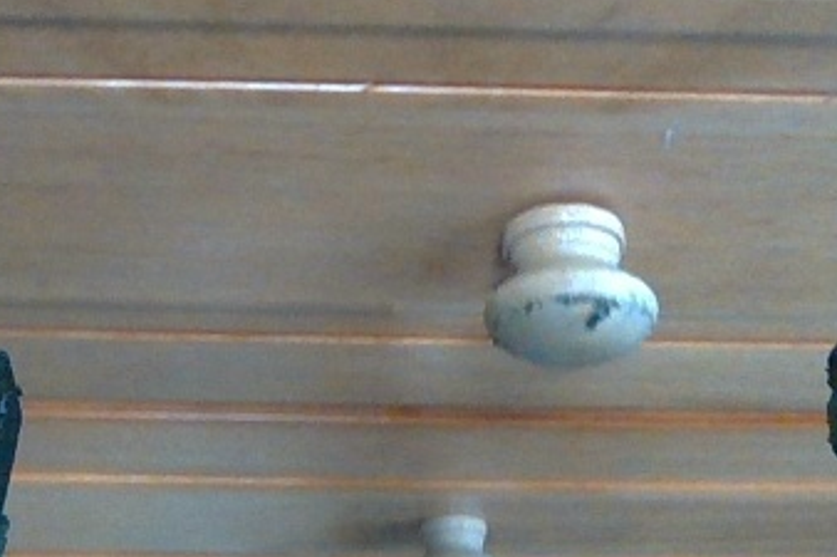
> Is the drawer near (154, 191) within a radius of 90 mm around the gripper fingertips?
yes
